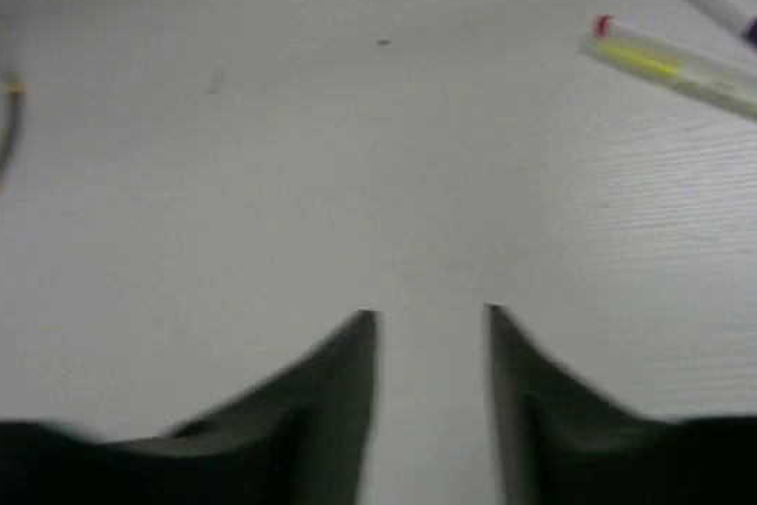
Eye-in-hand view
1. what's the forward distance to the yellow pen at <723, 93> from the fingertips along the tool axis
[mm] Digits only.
148
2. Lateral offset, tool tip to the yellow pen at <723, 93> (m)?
right by 0.137
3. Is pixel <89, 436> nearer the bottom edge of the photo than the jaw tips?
yes
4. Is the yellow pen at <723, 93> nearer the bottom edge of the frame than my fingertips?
no
